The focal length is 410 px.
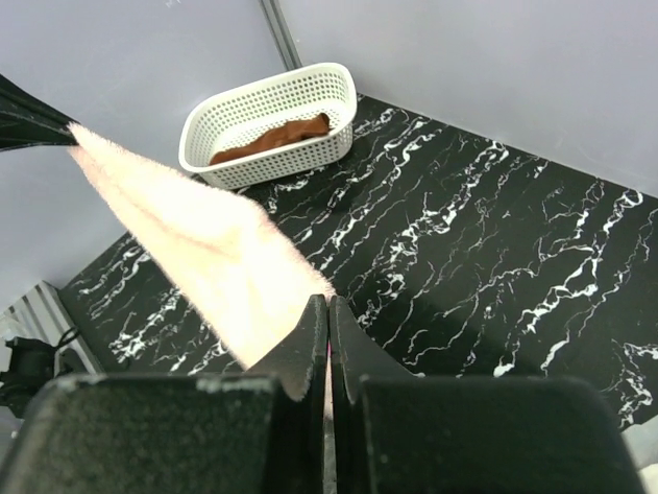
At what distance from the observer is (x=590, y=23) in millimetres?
477

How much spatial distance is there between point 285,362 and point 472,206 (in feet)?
2.028

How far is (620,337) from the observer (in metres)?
0.483

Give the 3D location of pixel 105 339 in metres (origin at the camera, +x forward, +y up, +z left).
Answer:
(0.701, -0.160, 0.384)

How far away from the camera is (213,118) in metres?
0.896

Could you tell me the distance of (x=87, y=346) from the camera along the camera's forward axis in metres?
0.702

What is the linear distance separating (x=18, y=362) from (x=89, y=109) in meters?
0.457

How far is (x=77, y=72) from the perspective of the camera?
707mm

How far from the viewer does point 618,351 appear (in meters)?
0.475

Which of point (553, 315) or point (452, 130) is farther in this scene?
point (452, 130)

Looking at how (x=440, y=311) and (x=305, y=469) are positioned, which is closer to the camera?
(x=305, y=469)

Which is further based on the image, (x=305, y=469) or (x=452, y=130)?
(x=452, y=130)

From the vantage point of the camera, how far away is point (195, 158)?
83.0cm

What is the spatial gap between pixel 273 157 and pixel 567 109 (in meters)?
0.471

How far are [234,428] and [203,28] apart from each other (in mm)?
933

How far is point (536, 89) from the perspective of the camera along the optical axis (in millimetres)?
590

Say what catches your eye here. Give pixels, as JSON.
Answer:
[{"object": "towel", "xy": [204, 257]}]

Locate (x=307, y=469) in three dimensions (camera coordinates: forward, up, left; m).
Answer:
(0.063, -0.035, 0.003)
